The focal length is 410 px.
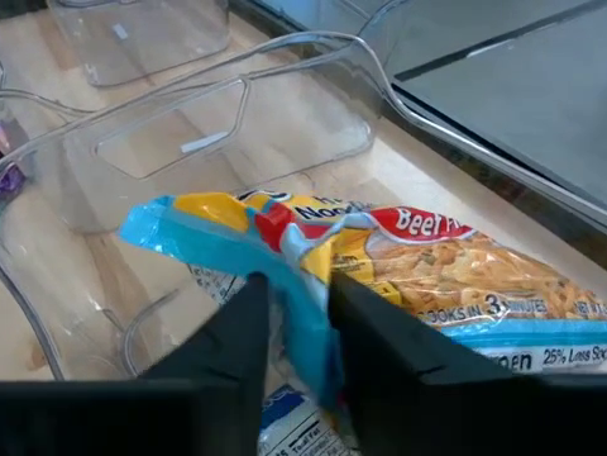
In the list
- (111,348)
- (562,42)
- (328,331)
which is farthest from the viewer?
(562,42)

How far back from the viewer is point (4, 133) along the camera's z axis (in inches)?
7.21

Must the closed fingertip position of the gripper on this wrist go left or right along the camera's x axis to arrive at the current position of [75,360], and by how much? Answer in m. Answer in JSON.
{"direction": "left", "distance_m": 0.115}

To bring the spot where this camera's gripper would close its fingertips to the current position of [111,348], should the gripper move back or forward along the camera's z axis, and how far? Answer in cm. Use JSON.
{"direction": "forward", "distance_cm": 9.1}

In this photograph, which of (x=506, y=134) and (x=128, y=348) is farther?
(x=506, y=134)

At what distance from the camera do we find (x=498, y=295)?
11.3 centimetres

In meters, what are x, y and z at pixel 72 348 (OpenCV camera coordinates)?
(-0.118, 0.062, 0.201)

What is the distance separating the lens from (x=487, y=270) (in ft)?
0.393

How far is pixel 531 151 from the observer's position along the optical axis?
65.91 inches

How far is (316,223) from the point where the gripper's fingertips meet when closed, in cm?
1.9

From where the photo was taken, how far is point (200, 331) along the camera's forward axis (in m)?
0.073

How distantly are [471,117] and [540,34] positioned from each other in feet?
3.077

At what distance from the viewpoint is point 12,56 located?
1.400 ft

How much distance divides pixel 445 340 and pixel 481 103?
80.93 inches

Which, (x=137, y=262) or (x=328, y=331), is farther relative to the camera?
(x=137, y=262)

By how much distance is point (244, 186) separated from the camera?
0.281 m

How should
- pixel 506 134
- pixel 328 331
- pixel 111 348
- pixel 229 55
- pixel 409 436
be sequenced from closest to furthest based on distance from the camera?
pixel 409 436
pixel 328 331
pixel 111 348
pixel 229 55
pixel 506 134

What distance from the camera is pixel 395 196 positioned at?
272 millimetres

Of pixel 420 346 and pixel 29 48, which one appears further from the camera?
pixel 29 48

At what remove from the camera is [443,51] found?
2.217 metres

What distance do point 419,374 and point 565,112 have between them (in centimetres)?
215.2

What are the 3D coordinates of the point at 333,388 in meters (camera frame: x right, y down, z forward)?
(0.006, 0.036, 0.094)

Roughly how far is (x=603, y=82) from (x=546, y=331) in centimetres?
239.0

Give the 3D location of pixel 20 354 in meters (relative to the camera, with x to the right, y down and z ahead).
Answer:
(-0.144, 0.064, 0.198)

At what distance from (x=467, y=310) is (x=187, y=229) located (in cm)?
8.3

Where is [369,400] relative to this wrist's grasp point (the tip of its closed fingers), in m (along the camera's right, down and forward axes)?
(0.013, 0.018, -0.022)

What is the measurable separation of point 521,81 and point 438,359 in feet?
7.500
